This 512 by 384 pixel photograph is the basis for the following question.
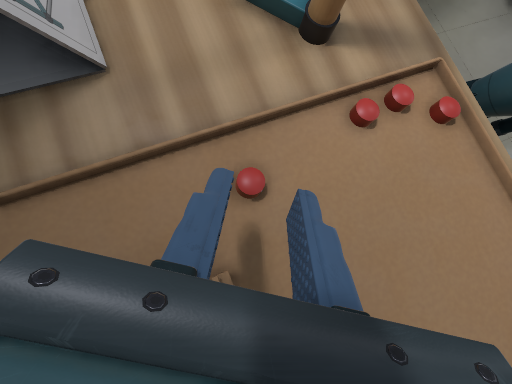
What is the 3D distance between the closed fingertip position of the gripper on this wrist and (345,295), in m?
0.074

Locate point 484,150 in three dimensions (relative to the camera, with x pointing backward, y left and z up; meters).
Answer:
(-0.279, -0.216, 0.039)

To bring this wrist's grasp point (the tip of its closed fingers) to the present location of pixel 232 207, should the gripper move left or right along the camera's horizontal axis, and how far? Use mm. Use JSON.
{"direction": "left", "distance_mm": 21}

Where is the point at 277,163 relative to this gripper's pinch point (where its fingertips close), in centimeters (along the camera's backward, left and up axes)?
(-9.3, -1.5, 2.6)

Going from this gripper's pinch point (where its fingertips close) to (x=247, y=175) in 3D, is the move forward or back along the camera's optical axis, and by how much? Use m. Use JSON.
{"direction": "forward", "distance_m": 0.070}

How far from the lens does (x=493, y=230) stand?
10.33 inches

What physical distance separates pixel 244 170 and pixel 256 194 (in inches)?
0.81

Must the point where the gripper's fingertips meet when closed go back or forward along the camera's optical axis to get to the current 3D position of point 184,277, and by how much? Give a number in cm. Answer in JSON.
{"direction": "back", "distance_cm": 8.9}

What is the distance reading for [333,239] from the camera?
4.55 inches

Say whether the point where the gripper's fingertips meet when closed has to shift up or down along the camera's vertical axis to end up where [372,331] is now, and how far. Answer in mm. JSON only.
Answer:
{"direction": "down", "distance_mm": 29}

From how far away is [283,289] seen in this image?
0.222m

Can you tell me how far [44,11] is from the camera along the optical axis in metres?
0.202

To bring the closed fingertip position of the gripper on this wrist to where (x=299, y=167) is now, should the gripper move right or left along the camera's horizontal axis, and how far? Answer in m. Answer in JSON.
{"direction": "right", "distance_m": 0.034}

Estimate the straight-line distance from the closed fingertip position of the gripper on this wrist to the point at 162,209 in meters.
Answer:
0.102

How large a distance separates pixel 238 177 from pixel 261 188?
0.76 inches

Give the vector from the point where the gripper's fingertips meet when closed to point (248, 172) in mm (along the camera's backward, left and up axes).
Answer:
(-70, 8, 17)

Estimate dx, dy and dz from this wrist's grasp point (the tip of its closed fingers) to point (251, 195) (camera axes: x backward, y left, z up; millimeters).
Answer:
(-72, 6, -1)

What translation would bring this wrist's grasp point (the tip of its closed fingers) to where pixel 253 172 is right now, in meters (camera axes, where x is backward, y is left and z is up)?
(-0.071, 0.005, 0.017)

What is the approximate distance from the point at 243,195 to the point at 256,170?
0.87 inches

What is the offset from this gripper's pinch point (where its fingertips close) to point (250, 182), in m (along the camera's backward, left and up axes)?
(-0.069, 0.007, 0.009)
